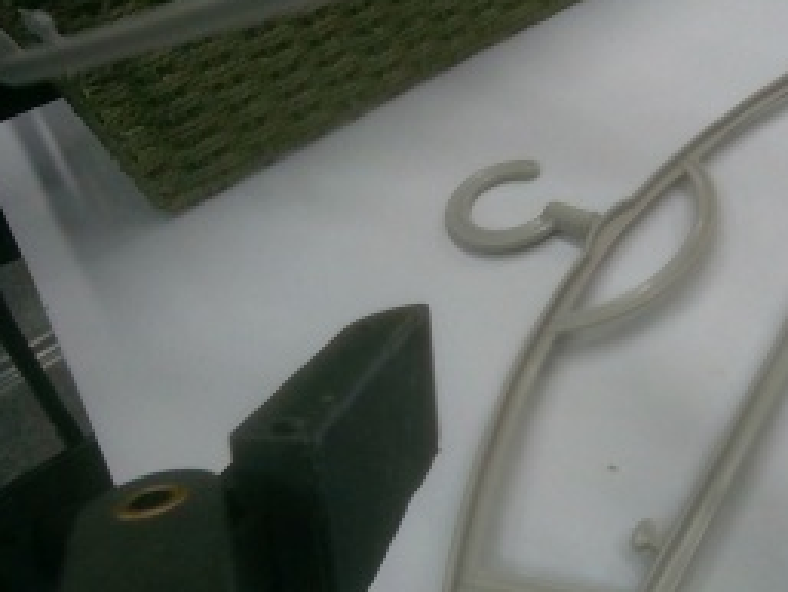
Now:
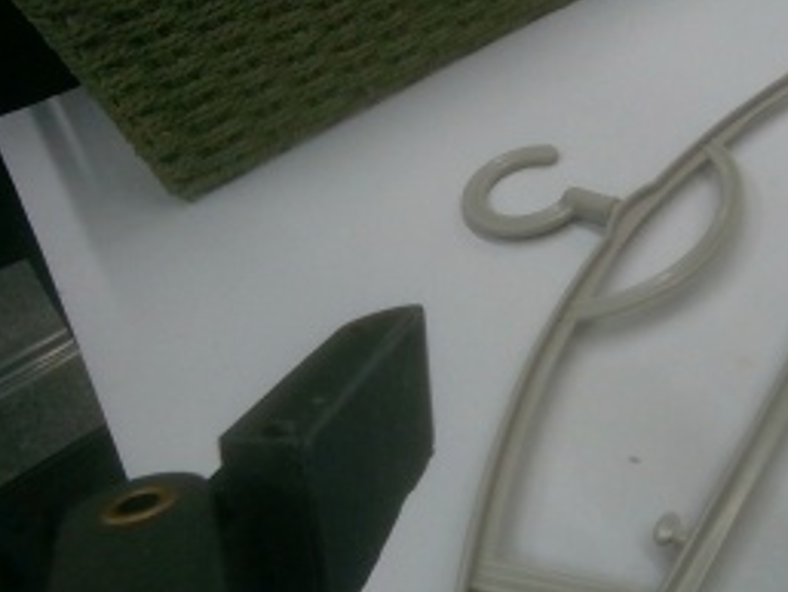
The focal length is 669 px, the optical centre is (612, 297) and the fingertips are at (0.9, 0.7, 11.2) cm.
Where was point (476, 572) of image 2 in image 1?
[461, 579]
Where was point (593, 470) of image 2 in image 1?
[573, 479]
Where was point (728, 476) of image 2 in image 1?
[702, 484]
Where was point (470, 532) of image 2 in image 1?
[455, 540]
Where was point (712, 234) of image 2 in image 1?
[688, 247]
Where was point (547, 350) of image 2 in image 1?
[529, 362]
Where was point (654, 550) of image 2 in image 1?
[632, 555]
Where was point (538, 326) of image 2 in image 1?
[519, 339]
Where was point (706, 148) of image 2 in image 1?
[683, 163]
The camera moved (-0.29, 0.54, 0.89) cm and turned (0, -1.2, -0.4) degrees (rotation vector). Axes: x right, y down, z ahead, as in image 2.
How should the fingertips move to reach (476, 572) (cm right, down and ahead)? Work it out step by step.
Same point in image 1: (461, 579)
Lens distortion: small
Corrected for the turn = (461, 579) rotated by (0, 1.2, 0.4) degrees = (474, 577)
Disparity in y = 577 − 572 = 5 px, too small to triangulate
Estimated depth ≈ 20.1 cm
Right of the camera = (x − centre x) × depth / focal length = (476 − 612) × 20.1 / 669 = -4.1 cm
Down from the camera = (y − centre y) × depth / focal length = (572 − 297) × 20.1 / 669 = 8.3 cm
Offset = (right, down, depth) − fingertips = (-4.1, 8.3, 20.1) − (0.9, 0.7, 11.2) = (-5.0, 7.6, 8.9) cm
Between the fingers? no
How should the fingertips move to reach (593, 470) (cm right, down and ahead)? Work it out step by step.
Same point in image 1: (573, 479)
Lens distortion: small
Corrected for the turn = (573, 479) rotated by (0, 1.2, 0.4) degrees = (586, 479)
Disparity in y = 479 − 470 = 9 px, too small to triangulate
Estimated depth ≈ 22.5 cm
Right of the camera = (x − centre x) × depth / focal length = (593 − 612) × 22.5 / 669 = -0.6 cm
Down from the camera = (y − centre y) × depth / focal length = (470 − 297) × 22.5 / 669 = 5.8 cm
Offset = (right, down, depth) − fingertips = (-0.6, 5.8, 22.5) − (0.9, 0.7, 11.2) = (-1.5, 5.1, 11.3) cm
Between the fingers? no
